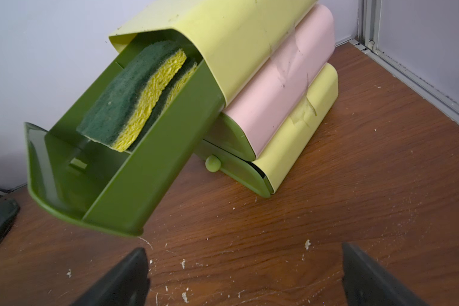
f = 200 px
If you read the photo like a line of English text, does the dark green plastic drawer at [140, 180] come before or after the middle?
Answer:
before
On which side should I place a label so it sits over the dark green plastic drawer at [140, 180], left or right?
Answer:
left
